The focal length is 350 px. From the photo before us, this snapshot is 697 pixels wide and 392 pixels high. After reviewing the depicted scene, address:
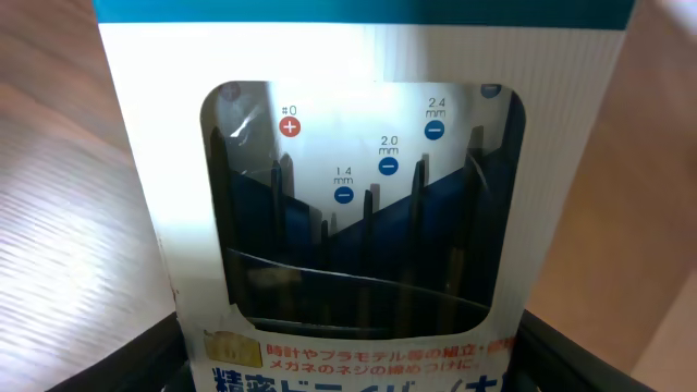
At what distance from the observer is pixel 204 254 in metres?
0.07

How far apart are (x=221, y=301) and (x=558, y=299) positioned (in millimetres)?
365

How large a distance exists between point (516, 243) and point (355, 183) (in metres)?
0.03

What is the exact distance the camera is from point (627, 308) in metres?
0.36

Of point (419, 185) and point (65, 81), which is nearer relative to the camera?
point (419, 185)

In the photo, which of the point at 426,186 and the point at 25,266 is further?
the point at 25,266

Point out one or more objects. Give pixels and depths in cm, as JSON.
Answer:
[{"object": "box", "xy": [359, 65], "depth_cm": 5.3}]

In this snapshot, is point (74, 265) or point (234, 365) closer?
point (234, 365)

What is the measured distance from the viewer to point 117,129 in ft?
0.78

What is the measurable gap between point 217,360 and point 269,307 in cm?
1.7

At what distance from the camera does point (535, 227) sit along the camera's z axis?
0.07m

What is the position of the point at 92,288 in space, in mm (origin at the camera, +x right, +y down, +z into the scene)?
(-181, 67, 250)

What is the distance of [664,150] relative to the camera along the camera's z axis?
34.2 cm

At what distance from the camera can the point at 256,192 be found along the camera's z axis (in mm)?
69

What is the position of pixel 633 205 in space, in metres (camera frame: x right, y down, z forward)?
(0.283, 0.011, 0.343)

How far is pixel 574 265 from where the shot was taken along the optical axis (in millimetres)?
338

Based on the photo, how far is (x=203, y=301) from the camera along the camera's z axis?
0.07m

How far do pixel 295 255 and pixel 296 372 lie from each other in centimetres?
2.4
